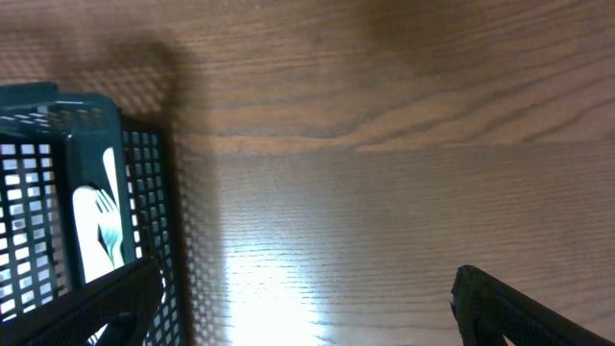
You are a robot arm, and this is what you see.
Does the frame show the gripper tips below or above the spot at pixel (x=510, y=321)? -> above
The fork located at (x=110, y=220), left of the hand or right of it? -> left
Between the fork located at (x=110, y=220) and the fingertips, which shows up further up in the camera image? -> the fork located at (x=110, y=220)
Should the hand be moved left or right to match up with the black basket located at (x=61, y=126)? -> left
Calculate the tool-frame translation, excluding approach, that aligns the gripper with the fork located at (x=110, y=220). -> 18.4 centimetres to the left / 9.2 centimetres down
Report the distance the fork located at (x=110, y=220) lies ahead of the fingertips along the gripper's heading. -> 17.3 centimetres
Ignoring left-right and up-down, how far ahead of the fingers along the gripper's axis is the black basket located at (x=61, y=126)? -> 18.7 centimetres
